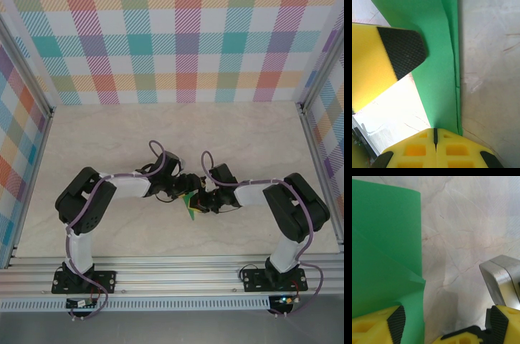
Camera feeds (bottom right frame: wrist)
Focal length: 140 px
Question: Relative move from jaws to the green paper at (374, 239)? Reply in plain English.
Answer: I'd say 4.0 centimeters left, 5.0 centimeters up and 0.4 centimeters forward.

